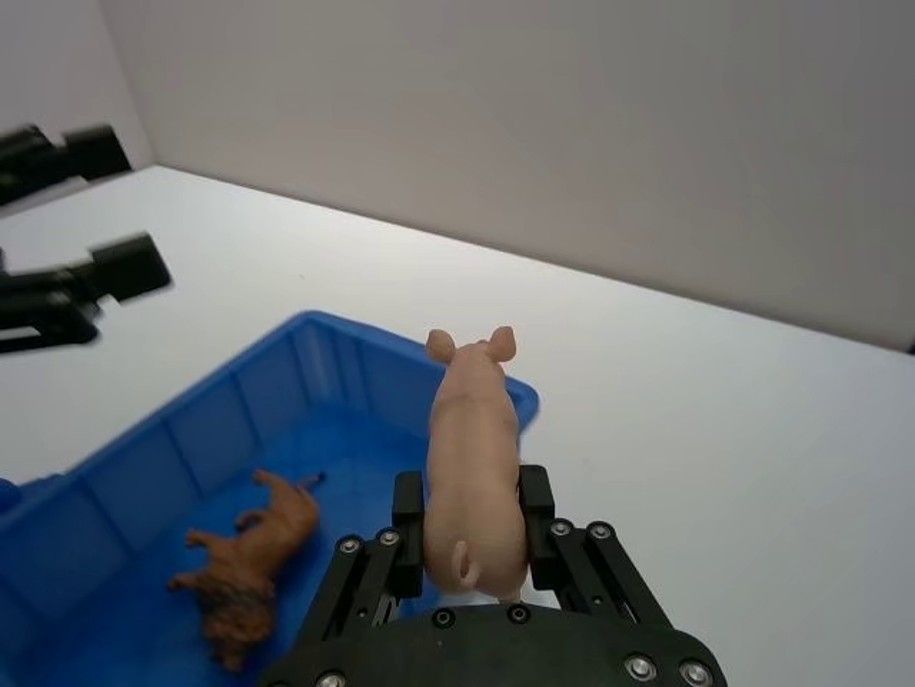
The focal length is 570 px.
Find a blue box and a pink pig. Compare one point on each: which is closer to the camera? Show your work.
Blue box: pixel (329, 394), depth ≈ 40.0 cm
Pink pig: pixel (475, 521), depth ≈ 14.9 cm
Depths: 14.9 < 40.0
Answer: pink pig
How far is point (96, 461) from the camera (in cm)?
28.0
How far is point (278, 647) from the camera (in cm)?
26.8
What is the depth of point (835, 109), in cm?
37.1
